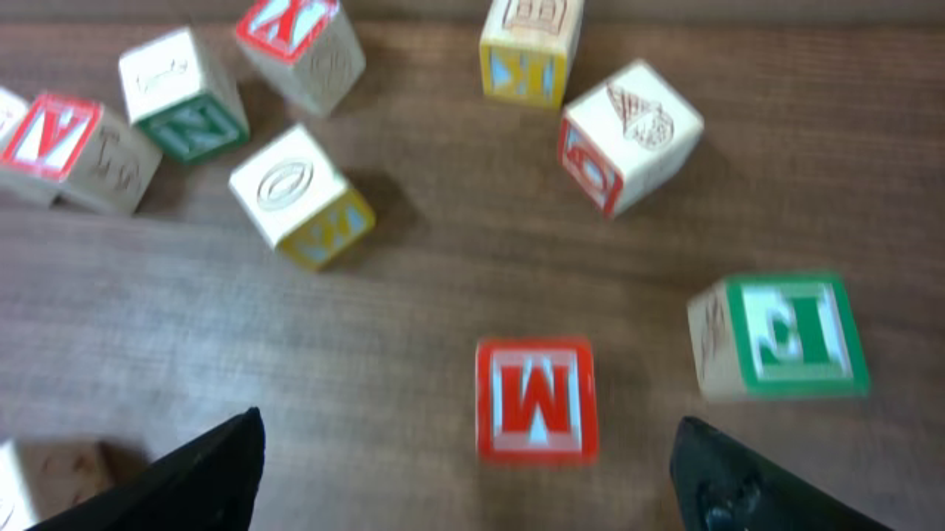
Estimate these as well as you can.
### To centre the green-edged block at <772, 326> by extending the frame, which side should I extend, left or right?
right

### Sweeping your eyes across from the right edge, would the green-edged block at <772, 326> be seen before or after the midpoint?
before

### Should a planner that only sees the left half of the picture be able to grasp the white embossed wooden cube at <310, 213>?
yes

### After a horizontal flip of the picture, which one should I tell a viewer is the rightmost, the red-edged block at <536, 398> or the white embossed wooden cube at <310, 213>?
the white embossed wooden cube

